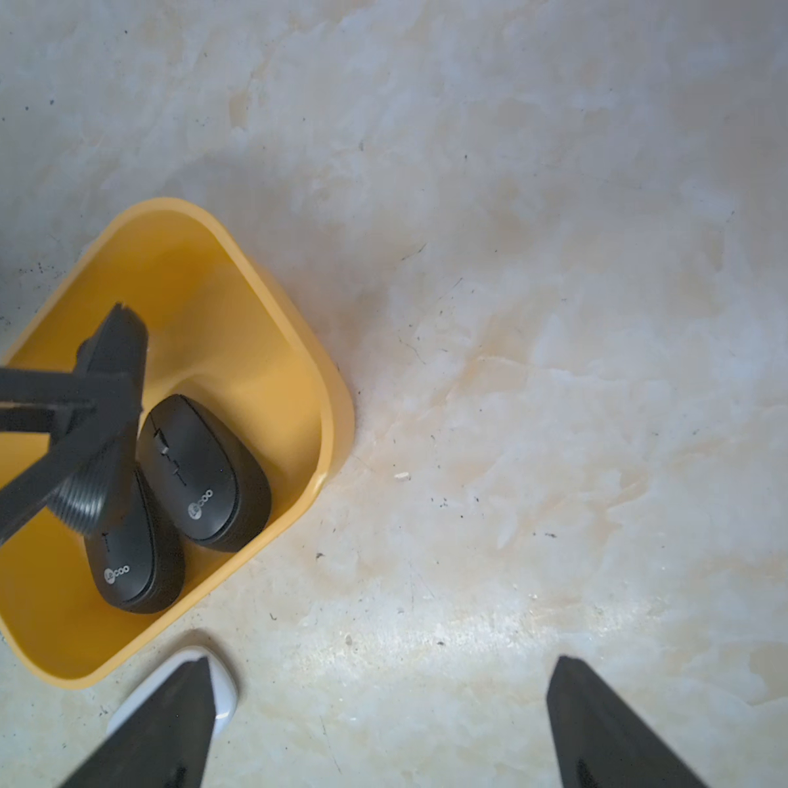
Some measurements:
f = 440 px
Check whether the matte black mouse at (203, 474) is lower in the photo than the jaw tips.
no
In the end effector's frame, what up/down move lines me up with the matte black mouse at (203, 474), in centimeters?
down by 5.3 centimeters
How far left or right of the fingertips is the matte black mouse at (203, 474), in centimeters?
left by 10.4 centimeters
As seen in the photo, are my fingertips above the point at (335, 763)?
yes
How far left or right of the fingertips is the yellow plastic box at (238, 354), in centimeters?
left by 9.2 centimeters
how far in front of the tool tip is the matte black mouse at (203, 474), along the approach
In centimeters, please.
roughly 14.4 centimeters
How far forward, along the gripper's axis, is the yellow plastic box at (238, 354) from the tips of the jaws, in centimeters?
roughly 19.2 centimeters
